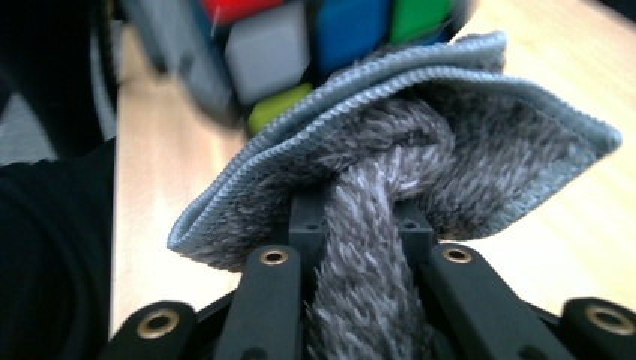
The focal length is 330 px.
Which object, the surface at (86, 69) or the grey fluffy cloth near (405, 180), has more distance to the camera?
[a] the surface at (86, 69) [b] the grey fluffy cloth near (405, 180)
a

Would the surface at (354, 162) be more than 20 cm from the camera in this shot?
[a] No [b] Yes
a

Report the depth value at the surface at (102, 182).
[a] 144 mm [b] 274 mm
b

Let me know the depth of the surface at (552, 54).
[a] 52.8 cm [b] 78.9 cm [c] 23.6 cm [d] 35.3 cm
d

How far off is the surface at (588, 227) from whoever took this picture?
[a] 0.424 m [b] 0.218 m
b

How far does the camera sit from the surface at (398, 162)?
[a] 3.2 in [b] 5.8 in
a

